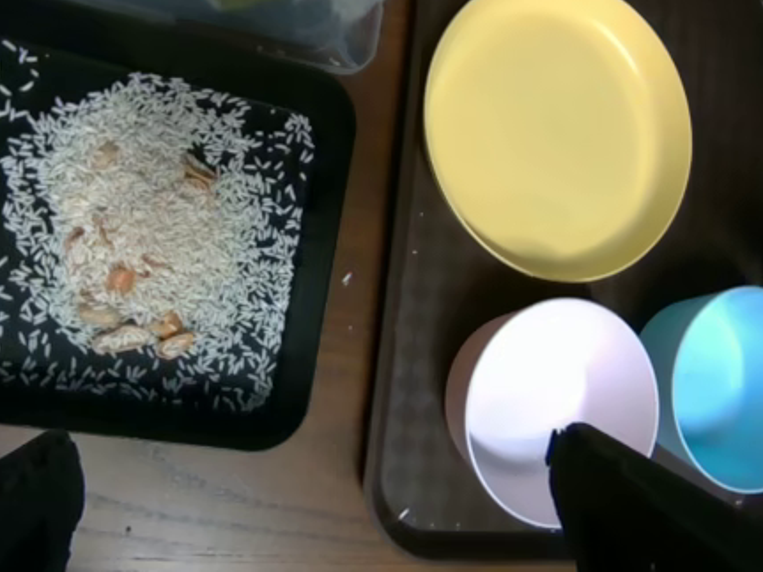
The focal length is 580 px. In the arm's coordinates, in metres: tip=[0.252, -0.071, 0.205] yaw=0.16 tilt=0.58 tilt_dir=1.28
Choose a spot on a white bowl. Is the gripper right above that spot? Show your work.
White bowl: at (546, 404)
Where the gripper would land: (196, 343)
Offset right in the picture ≈ 0.208 m
Offset up in the picture ≈ -0.041 m
Picture right, in the arm's axes = (cos(yaw), sin(yaw)) = (cos(0.16), sin(0.16)) = (0.987, 0.159)
Picture up, in the arm's axes = (-sin(yaw), cos(yaw)) = (-0.159, 0.987)
Move = offset right · picture right + offset up · picture up = 0.208 · (0.987, 0.159) + (-0.041) · (-0.159, 0.987) = (0.212, -0.007) m
Goal = tip + move = (0.252, -0.071) + (0.212, -0.007) = (0.464, -0.078) m
Length of the move = √(0.212² + (-0.007)²) = 0.212 m
Lined up (within 0.02 m)? 0.212 ≥ 0.02, so no
